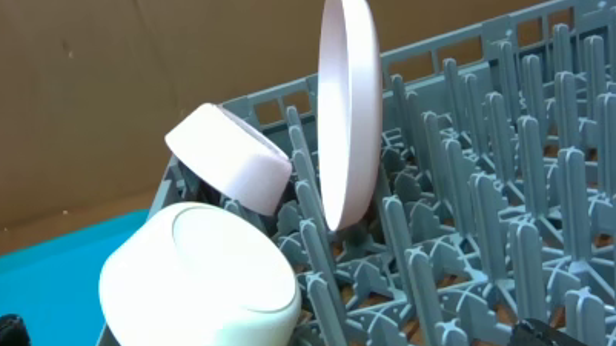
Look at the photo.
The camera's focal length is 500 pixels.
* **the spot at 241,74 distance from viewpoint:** 59 centimeters.
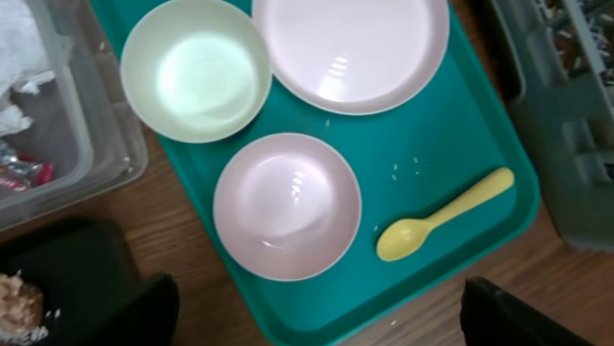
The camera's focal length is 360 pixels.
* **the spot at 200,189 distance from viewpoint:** 33 centimeters.
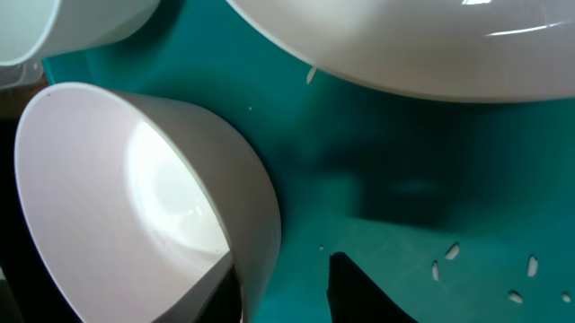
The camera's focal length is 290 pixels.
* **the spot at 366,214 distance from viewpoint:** 11 centimeters.
